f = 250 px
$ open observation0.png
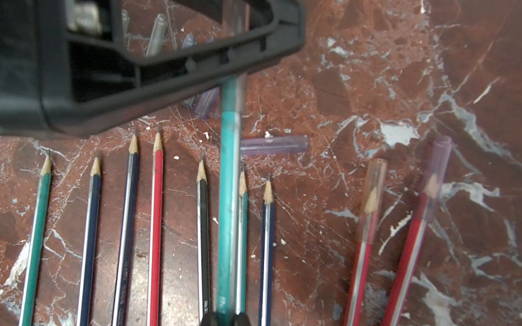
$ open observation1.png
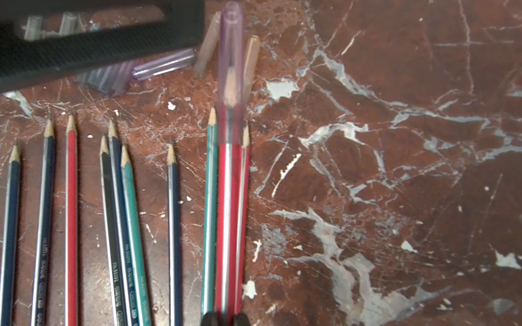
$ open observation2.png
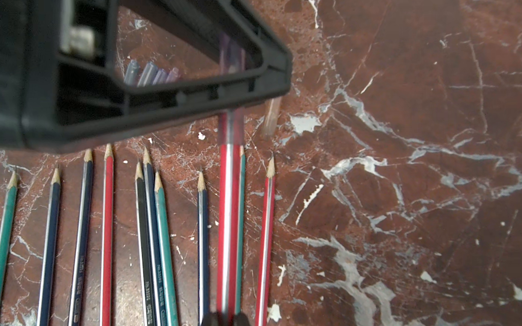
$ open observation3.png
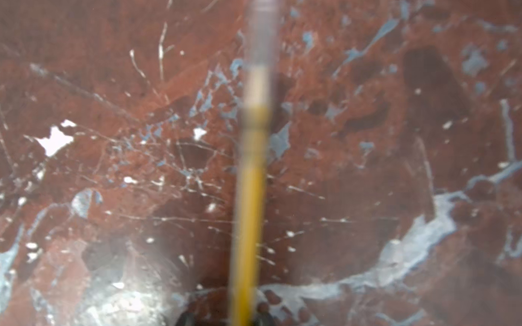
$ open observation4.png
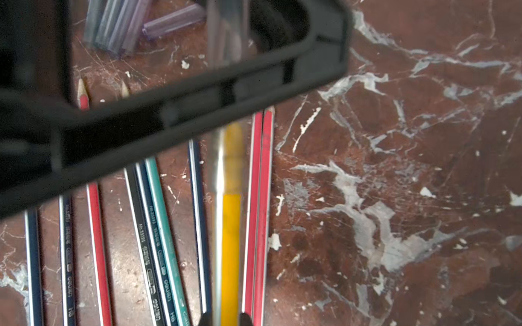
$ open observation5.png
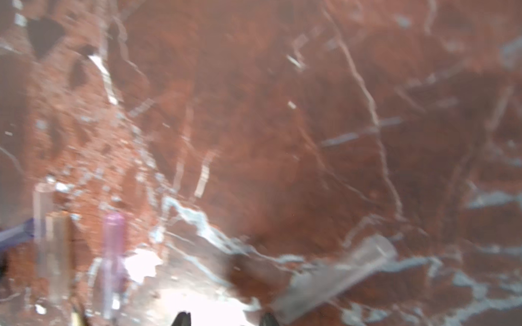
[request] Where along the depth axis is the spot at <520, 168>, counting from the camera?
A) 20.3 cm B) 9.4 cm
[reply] B
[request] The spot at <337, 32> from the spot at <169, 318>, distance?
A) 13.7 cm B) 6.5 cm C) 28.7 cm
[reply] A
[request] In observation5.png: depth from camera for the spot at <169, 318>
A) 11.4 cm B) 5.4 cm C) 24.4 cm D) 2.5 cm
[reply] A
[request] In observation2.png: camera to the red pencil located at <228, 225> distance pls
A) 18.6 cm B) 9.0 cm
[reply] B
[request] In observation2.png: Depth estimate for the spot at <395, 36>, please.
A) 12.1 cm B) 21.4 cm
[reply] B
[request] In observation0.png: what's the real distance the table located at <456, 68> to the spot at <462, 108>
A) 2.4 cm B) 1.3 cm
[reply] A
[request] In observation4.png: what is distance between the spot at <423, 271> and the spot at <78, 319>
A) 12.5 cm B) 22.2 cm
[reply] B
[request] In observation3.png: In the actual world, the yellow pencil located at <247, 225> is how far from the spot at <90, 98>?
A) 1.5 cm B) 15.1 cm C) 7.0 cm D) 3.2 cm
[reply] C
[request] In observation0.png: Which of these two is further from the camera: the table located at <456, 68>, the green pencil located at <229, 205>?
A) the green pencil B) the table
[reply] B
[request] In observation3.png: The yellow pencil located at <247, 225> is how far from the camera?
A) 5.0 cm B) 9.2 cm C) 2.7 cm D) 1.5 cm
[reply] B
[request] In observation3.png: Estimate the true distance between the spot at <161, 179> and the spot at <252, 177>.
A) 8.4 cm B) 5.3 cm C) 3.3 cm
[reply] C
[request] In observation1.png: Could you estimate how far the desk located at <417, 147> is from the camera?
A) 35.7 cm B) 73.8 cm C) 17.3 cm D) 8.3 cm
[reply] C
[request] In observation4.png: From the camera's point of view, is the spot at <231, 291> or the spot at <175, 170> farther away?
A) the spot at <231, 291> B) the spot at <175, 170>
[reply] B
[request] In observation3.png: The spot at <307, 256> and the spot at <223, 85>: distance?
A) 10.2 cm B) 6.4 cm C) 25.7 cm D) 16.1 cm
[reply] B
